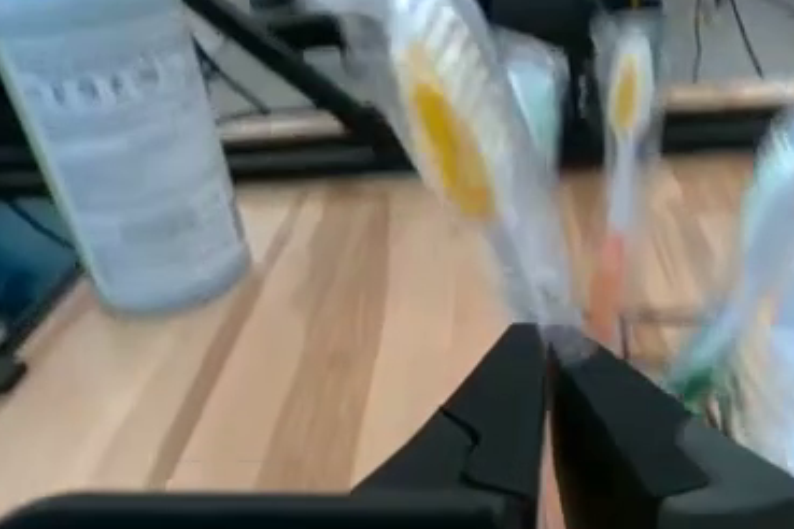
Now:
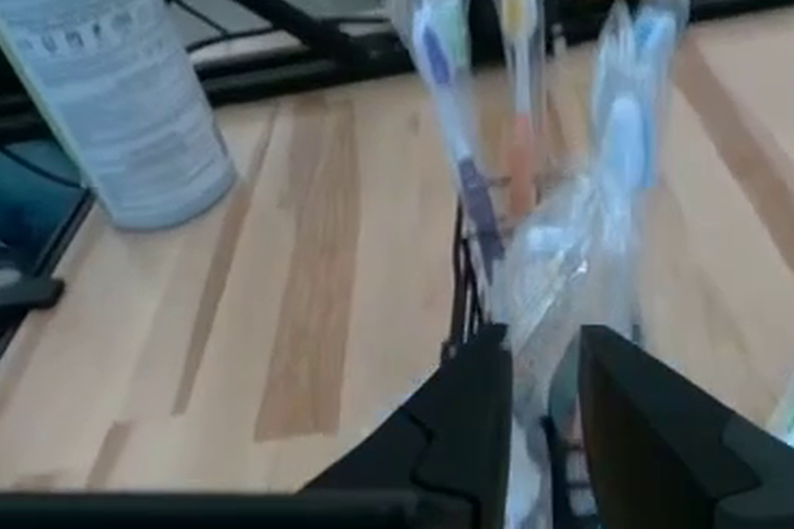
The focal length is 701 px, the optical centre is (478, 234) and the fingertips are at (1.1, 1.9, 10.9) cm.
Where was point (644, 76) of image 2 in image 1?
out of view
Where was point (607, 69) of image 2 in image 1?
[788, 180]
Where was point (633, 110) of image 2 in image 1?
out of view
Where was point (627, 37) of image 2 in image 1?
out of view
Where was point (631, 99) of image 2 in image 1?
out of view
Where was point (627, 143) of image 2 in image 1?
out of view
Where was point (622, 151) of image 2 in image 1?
out of view
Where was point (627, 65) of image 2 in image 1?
out of view
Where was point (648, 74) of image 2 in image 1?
out of view
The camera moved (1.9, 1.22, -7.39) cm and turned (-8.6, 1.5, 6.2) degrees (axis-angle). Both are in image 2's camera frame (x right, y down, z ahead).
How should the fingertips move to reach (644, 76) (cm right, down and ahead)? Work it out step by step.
In image 1: out of view, so can't triangulate
Depth ~ 21.6 cm
Right of the camera = (x - centre x) * depth / focal length = (644 - 478) * 21.6 / 701 = 5.1 cm
Down from the camera = (y - centre y) * depth / focal length = (76 - 234) * 21.6 / 701 = -4.9 cm
Offset = (right, down, depth) - fingertips = (5.1, -4.9, 21.6) - (1.1, 1.9, 10.9) = (4.0, -6.8, 10.7) cm
Between the fingers? no
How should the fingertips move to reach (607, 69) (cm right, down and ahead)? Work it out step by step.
In image 1: (788, 180)
Lens distortion: small
With the camera's turn undone = (788, 180) rotated by (8.6, -1.5, -6.2) degrees = (761, 40)
Disparity in x = 761 - 607 = 154 px
Pixels from centre = 761 - 478 = 283 px
Depth = (focal length * move right - pixels from centre * move ahead) / disparity = (701 * 1.9 - 283 * (-7.39)) / 154 = (1331.9 - (-2091.37)) / 154 = 3423.27 / 154 = 22.2 cm
Right of the camera = (x - centre x) * depth / focal length = (607 - 478) * 22.2 / 701 = 4.1 cm
Down from the camera = (y - centre y) * depth / focal length = (69 - 234) * 22.2 / 701 = -5.2 cm
Offset = (right, down, depth) - fingertips = (4.1, -5.2, 22.2) - (1.1, 1.9, 10.9) = (3.0, -7.1, 11.3) cm
Between the fingers? no
